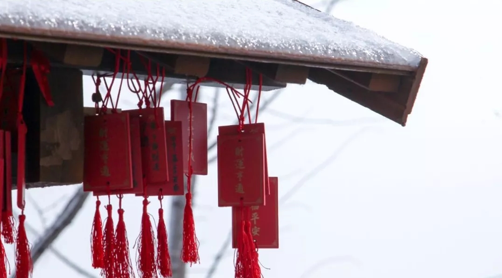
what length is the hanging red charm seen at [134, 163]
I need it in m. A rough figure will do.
~0.1 metres
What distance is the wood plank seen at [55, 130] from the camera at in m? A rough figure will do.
~1.5 metres
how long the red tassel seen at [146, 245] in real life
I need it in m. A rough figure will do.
~0.1 metres
